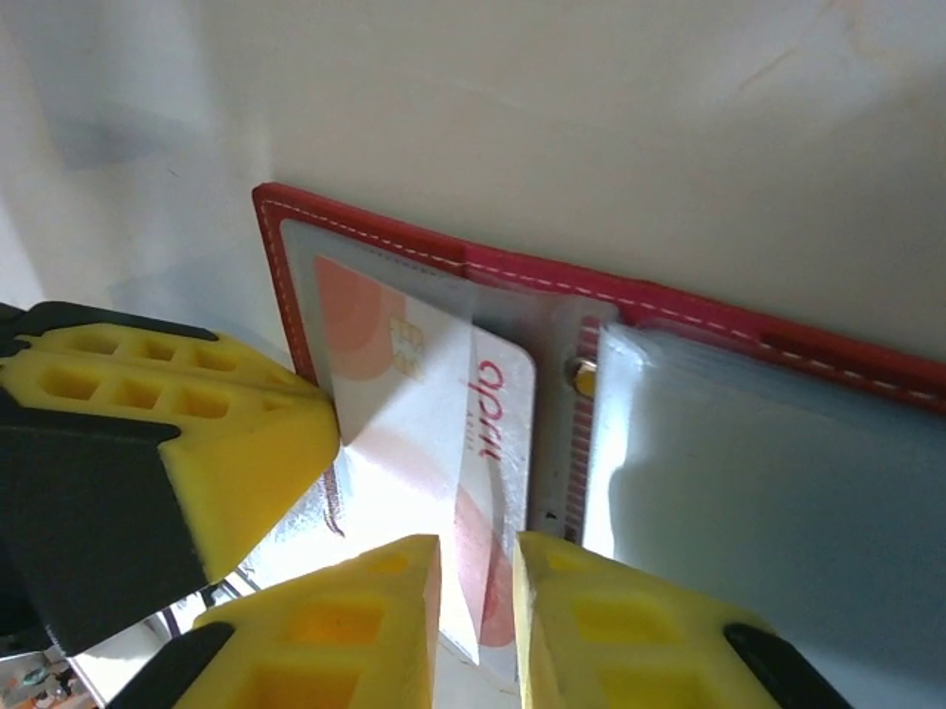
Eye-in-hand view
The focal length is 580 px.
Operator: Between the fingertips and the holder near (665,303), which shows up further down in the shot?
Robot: the fingertips
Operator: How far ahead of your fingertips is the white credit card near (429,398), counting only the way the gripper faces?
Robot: 2.3 cm
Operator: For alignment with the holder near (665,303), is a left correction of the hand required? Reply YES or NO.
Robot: NO
